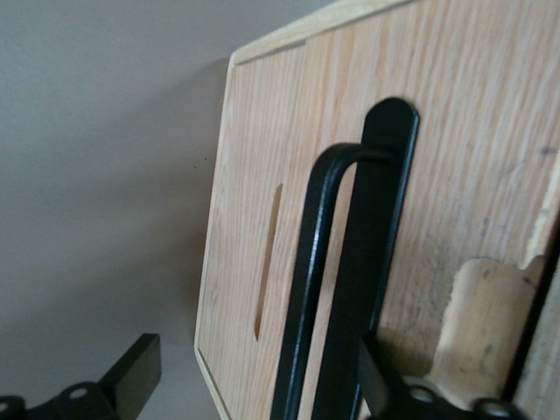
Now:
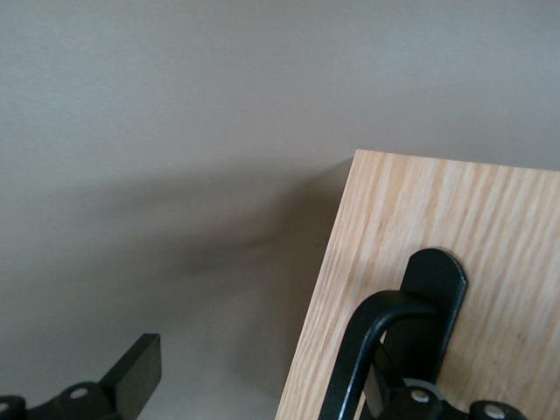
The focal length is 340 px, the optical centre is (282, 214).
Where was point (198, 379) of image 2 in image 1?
[78, 338]
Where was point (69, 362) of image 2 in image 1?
out of view
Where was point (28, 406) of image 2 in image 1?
on the gripper
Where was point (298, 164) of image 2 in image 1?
[150, 71]
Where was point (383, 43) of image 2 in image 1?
out of view
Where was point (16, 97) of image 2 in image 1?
out of view
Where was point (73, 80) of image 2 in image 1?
out of view
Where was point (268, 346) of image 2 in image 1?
[161, 291]
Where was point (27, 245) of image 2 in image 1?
out of view
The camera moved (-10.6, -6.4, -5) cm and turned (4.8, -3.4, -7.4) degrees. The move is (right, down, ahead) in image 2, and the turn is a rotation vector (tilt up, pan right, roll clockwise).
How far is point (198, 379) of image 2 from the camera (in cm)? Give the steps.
Same point in image 1: (78, 338)
Lens distortion: small
Corrected for the turn = (78, 338) rotated by (-4.8, 3.4, 7.4) degrees = (83, 340)
Shift in x = 83 - 198 = -115 px
Pixels from centre = 83 - 282 = -199 px
Depth = (focal length × move right - pixels from centre × move ahead) / shift = (340 × (-10.6) - (-199) × (-5)) / (-115) = (-3604 - 995) / (-115) = -4599 / (-115) = 40.0 cm
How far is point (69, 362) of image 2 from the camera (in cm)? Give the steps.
Same point in image 1: out of view, so can't triangulate
Depth by eye ≈ 33.2 cm
